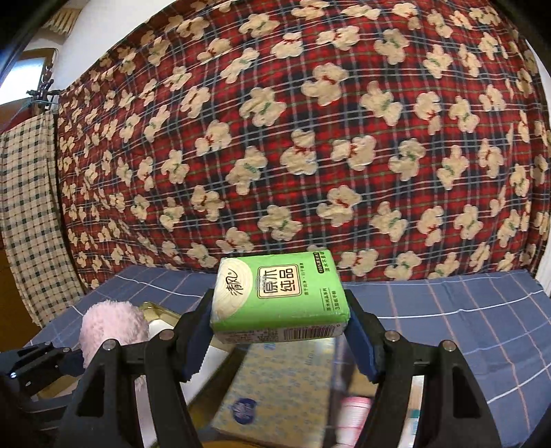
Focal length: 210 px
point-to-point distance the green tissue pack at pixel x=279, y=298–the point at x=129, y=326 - 10.4 cm
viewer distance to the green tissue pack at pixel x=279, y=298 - 9.9 cm
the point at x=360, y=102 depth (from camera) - 26.9 cm
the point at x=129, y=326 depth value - 10.5 cm
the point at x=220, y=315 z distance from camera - 9.3 cm
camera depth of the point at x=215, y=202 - 38.7 cm
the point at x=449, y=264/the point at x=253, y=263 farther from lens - The point at x=449, y=264
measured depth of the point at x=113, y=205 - 46.1 cm
